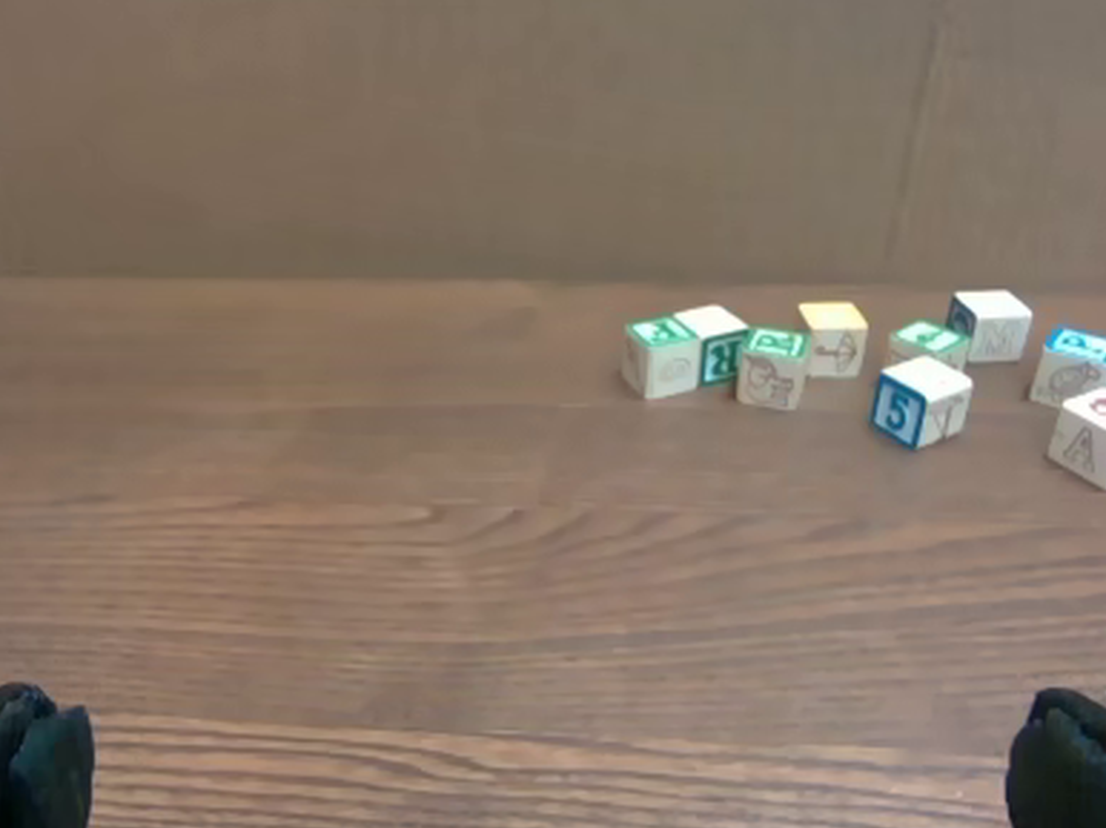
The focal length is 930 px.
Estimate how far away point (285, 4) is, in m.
0.563
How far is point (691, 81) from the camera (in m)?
0.555
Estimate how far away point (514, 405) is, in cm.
47.9
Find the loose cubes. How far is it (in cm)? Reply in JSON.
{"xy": [938, 376], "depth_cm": 42.7}
